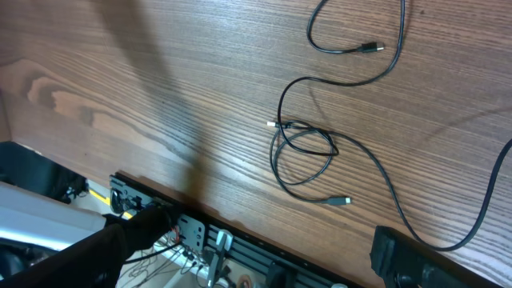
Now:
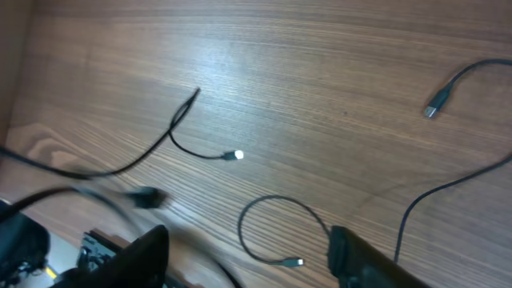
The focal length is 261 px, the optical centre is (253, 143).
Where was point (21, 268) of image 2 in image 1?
[68, 192]
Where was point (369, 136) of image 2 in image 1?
[454, 45]
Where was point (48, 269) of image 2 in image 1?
[91, 191]
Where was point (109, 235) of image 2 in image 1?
[135, 176]
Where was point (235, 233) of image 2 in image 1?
[270, 171]
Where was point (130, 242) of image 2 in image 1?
[158, 182]
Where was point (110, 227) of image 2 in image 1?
[135, 169]
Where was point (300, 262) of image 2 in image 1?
[347, 200]
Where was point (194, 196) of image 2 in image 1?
[219, 134]
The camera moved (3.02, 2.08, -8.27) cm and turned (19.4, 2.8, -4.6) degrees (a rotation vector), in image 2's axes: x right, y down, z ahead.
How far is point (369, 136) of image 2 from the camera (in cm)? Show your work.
Same point in image 1: (454, 45)
Lens distortion: small
With the camera's turn undone = (454, 45) rotated by (-19.4, -2.8, 4.6) degrees = (428, 153)
Parallax in x = 428 − 369 = 59 px
Pixels from centre = 428 − 253 = 175 px
Depth = (focal length × move right − pixels from centre × move ahead) / parallax = (261 × 3.02 − 175 × (-8.27)) / 59 = (788.22 − (-1447.25)) / 59 = 2235.47 / 59 = 37.9 cm
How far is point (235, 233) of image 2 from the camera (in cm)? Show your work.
Same point in image 1: (270, 171)
Lens distortion: small
With the camera's turn undone = (270, 171) rotated by (-19.4, -2.8, 4.6) degrees = (252, 268)
Parallax in y = 268 − 233 = 35 px
Pixels from centre = 268 − 143 = 125 px
Depth = (focal length × move down − pixels from centre × move ahead) / parallax = (261 × 2.08 − 125 × (-8.27)) / 35 = (542.88 − (-1033.75)) / 35 = 1576.63 / 35 = 45.0 cm
